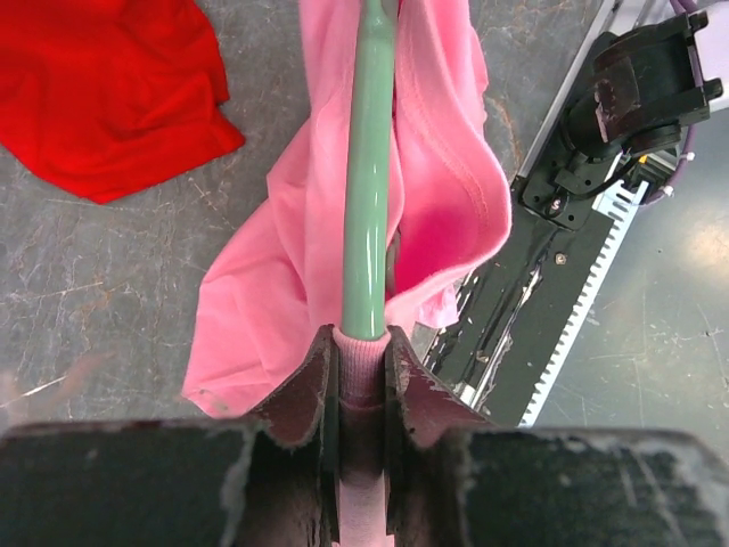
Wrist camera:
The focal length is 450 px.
Estimate how far from the lens the spot at pixel (635, 100) is.
1: 15.6 centimetres 2: 31.9 centimetres 3: 7.6 centimetres 4: 65.2 centimetres
-> 2: 31.9 centimetres
Estimate how far from the lens the spot at pixel (44, 392) is.
1: 71.1 centimetres 2: 40.7 centimetres 3: 124.1 centimetres 4: 23.3 centimetres
-> 2: 40.7 centimetres
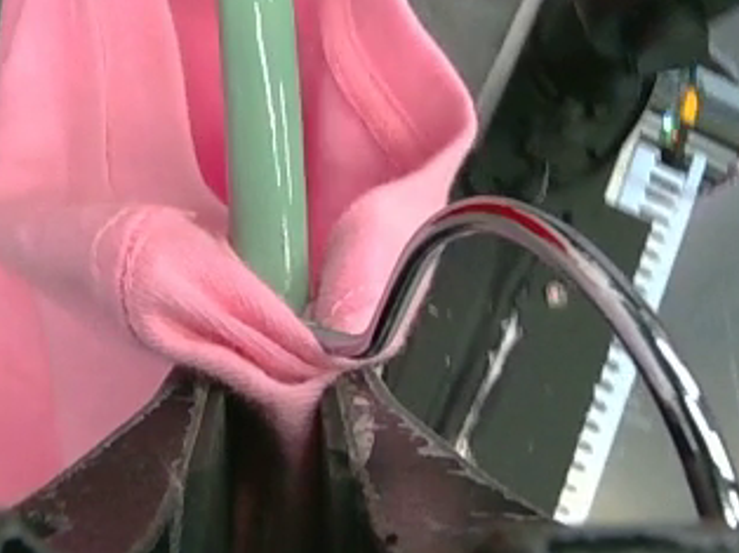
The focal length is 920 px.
Estimate how far from the lens the spot at pixel (300, 452) is.
1: 11.7 centimetres 2: 2.5 centimetres 3: 5.4 centimetres 4: 1.1 centimetres
-> 1: 11.7 centimetres
Estimate how far from the lens the spot at pixel (471, 27) is.
1: 51.5 centimetres 2: 82.6 centimetres
-> 1: 51.5 centimetres
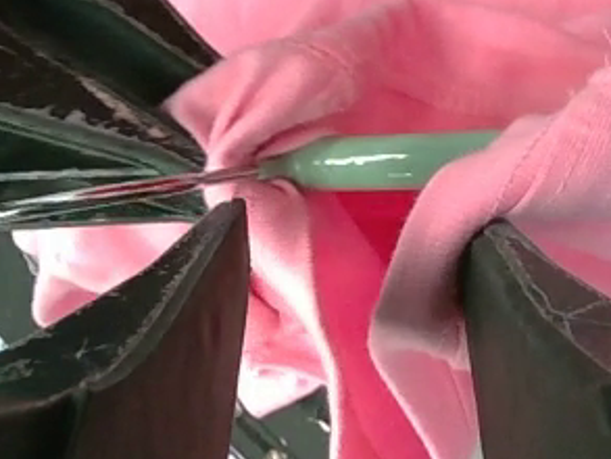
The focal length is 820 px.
Estimate how far from the lens the spot at pixel (520, 136) is.
1: 25.9 centimetres 2: 92.3 centimetres 3: 48.9 centimetres 4: 13.7 centimetres
-> 4: 13.7 centimetres
Estimate how far from the lens the spot at pixel (182, 113) is.
1: 8.3 centimetres 2: 16.6 centimetres
-> 2: 16.6 centimetres
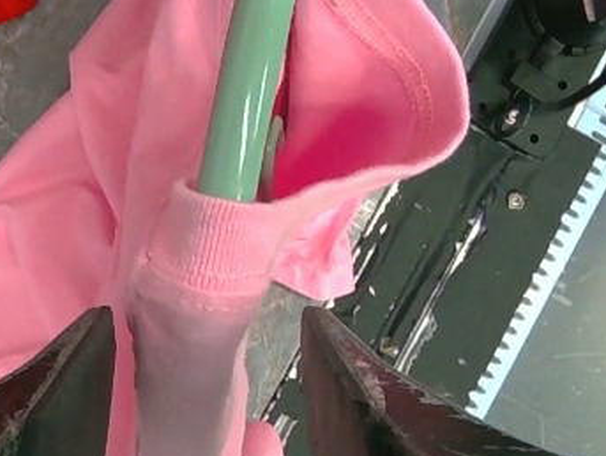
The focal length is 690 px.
Estimate how far from the lens the spot at pixel (569, 274) is.
1: 47.8 centimetres 2: 17.3 centimetres 3: 28.7 centimetres
-> 1: 47.8 centimetres
Estimate how far from the lens the spot at pixel (53, 147) is.
1: 9.9 centimetres 2: 19.7 centimetres 3: 39.1 centimetres
-> 3: 39.1 centimetres
